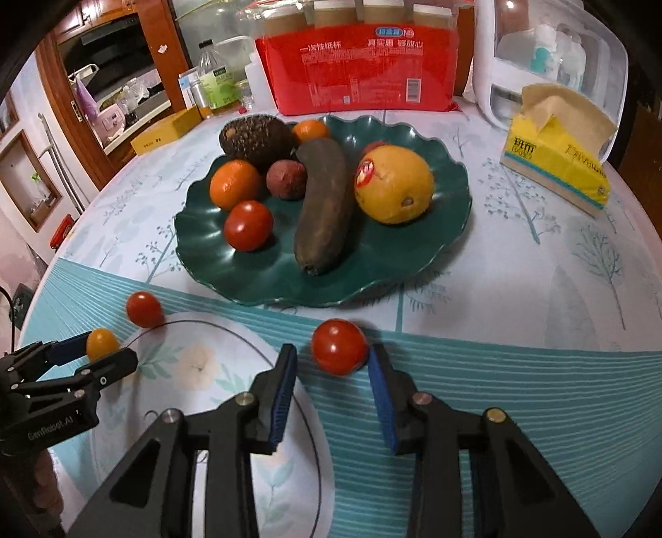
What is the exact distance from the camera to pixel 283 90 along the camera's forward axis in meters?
0.291

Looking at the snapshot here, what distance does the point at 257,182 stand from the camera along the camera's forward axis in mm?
188

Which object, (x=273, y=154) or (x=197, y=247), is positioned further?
(x=273, y=154)

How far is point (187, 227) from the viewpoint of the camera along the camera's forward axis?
0.176 meters

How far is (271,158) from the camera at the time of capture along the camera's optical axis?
0.648ft

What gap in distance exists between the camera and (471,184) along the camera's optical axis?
194 millimetres

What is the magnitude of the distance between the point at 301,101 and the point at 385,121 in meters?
0.134

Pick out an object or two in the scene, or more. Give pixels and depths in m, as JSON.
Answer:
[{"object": "red tomato", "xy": [339, 347], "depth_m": 0.111}]

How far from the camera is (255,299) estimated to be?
5.08 inches

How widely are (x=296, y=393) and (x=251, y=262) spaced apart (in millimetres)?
90

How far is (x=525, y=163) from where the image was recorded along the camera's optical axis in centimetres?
18.5

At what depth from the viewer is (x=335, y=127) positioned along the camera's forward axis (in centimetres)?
24.2

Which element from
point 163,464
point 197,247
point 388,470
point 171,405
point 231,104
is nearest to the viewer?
point 163,464

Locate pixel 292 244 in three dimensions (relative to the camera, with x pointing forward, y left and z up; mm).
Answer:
(170, 27, 27)

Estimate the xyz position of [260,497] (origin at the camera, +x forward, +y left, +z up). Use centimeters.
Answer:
(9.1, 3.6, -10.9)

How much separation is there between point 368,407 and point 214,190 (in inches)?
7.58

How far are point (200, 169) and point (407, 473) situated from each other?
0.373m

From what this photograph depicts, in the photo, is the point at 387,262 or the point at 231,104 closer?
the point at 387,262
